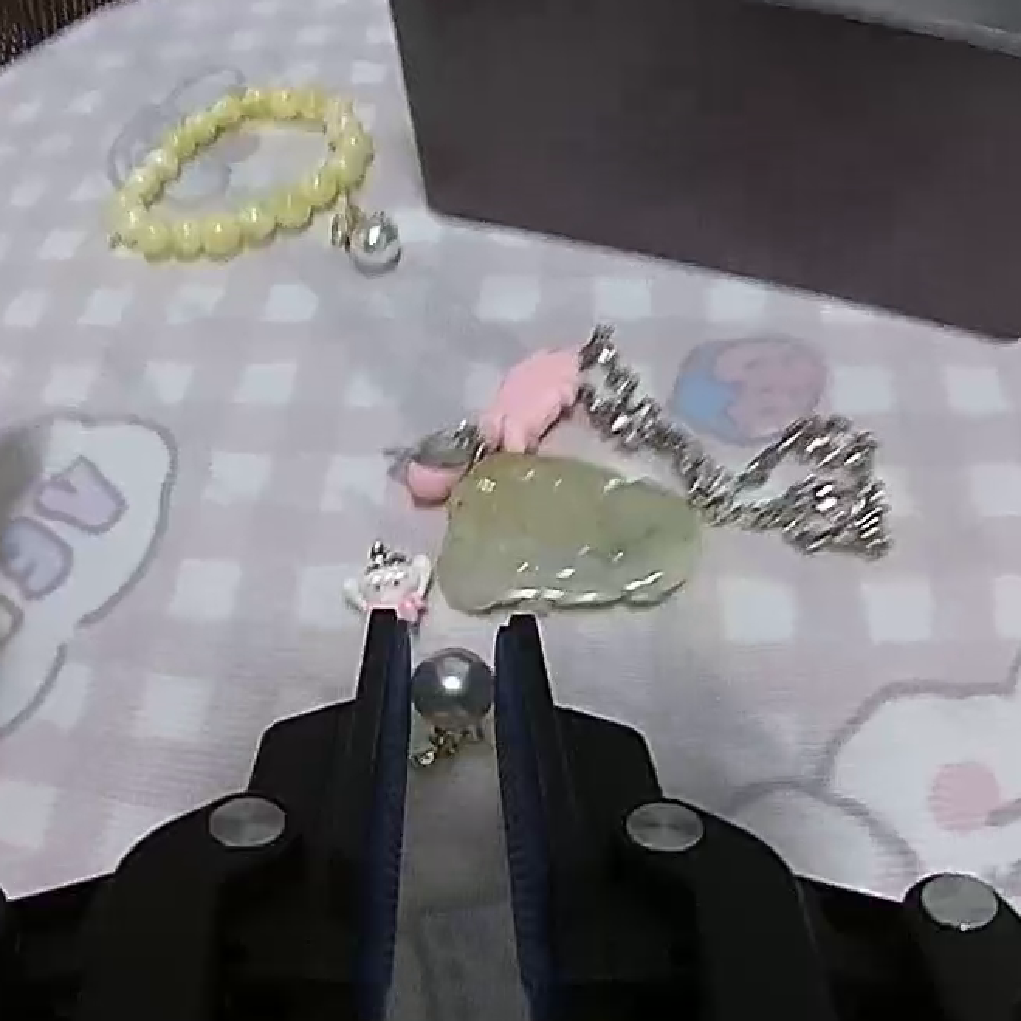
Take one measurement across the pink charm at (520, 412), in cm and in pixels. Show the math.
True span ≈ 2.5 cm
Opposite edges: (491, 447), (574, 351)
Span in the image = √((574 - 491)² + (447 - 351)²) = 127 px
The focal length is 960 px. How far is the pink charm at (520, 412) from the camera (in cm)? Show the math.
Depth = focal length × true span / span in the image = 960 × 2.5 / 127 = 18.9 cm
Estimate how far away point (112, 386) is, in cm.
20.2
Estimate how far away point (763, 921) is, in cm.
6.0
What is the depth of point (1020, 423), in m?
0.16
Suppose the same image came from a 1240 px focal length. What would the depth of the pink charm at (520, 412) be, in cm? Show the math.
Depth = focal length × true span / span in the image = 1240 × 2.5 / 127 = 24.4 cm
